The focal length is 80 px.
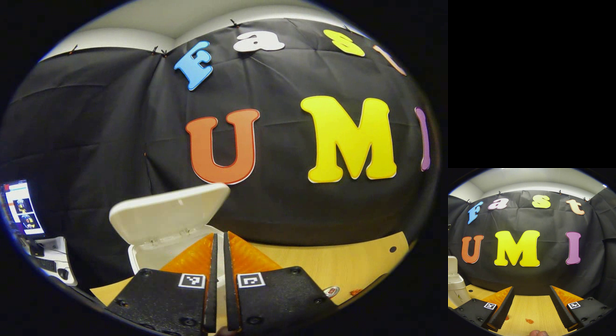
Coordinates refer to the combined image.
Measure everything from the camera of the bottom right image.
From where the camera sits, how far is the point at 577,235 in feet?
1.865

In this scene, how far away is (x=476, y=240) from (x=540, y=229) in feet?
1.917

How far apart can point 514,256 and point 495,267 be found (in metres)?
0.188

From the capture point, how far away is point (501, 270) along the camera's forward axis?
528 millimetres

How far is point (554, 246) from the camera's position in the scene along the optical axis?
550mm

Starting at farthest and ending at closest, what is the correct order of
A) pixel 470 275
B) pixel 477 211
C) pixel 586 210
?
pixel 586 210
pixel 477 211
pixel 470 275

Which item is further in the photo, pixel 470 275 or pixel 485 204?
pixel 485 204

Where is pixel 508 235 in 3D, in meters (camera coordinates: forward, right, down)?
(0.550, -0.186, -0.146)

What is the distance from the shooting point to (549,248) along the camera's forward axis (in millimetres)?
547

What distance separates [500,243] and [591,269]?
2.889 feet

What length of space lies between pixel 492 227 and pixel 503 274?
468 millimetres

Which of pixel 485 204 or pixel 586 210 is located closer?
pixel 485 204

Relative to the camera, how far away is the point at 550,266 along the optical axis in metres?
0.537

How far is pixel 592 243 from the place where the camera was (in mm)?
567

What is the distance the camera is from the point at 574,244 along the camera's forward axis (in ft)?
1.817

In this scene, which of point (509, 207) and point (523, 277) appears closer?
point (523, 277)

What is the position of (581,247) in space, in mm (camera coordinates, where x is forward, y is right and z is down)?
(558, 437, -51)

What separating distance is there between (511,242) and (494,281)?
0.401 metres

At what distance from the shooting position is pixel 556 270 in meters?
0.541

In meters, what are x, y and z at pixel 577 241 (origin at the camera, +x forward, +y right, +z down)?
(0.559, 0.397, -0.108)

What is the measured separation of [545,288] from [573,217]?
2.728 ft

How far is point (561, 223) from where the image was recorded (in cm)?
59.5

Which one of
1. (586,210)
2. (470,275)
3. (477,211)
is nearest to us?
(470,275)
